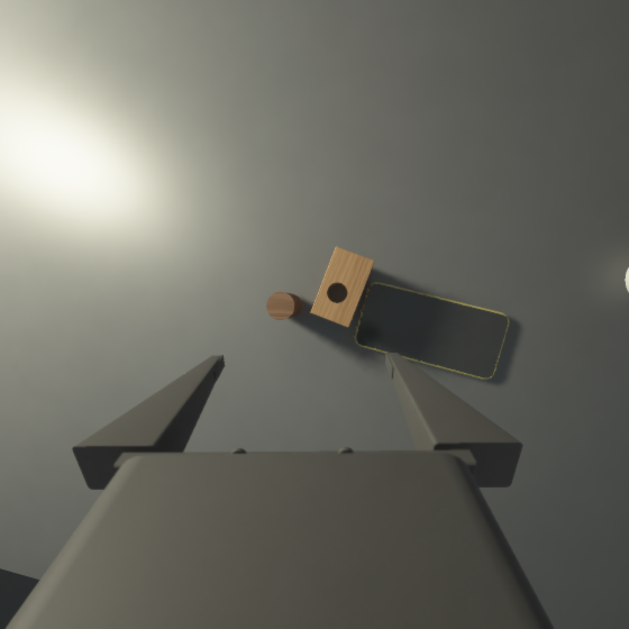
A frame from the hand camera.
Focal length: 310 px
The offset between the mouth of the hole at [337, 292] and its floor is 0.025 m.
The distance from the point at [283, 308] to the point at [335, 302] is 0.056 m.
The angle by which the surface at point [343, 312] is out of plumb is 90°.
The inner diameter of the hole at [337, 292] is 0.020 m.
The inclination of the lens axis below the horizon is 83°.
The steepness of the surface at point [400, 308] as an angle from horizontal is 0°.
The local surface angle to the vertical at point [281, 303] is 90°.
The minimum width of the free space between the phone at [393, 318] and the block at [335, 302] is 0.005 m.
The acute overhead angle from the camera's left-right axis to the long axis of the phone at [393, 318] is 15°.
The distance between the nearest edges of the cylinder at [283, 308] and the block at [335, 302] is 0.016 m.
